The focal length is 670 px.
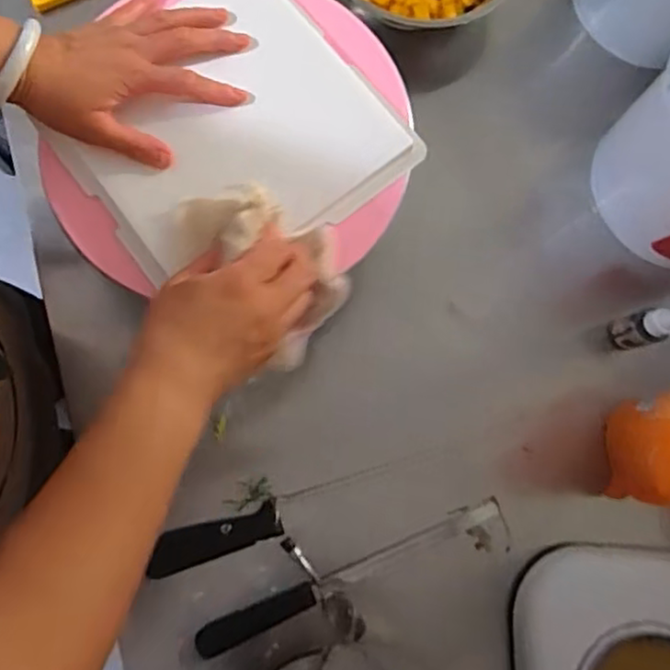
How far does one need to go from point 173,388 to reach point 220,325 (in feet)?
0.149

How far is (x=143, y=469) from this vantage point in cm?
37.3

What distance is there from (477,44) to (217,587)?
568 millimetres

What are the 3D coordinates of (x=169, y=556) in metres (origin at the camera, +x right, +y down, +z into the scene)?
(-0.139, 0.177, 0.567)

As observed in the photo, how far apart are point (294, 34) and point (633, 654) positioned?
22.50 inches

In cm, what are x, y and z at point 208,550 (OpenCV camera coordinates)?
(-10.7, 17.2, 57.0)

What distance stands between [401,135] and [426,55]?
23.0 cm

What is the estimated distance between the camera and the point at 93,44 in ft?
1.499

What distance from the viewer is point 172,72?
0.472m

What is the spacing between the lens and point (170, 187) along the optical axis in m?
0.481

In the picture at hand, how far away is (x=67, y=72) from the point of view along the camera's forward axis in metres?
0.442

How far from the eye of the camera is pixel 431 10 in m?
0.644

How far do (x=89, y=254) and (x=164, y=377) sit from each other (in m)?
0.158

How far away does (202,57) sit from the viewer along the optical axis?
1.606 ft

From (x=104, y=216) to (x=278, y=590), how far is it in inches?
13.16

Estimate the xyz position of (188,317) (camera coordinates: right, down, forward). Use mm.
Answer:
(-88, -12, 395)

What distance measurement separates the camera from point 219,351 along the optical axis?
0.402m

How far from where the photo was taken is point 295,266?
1.476 feet
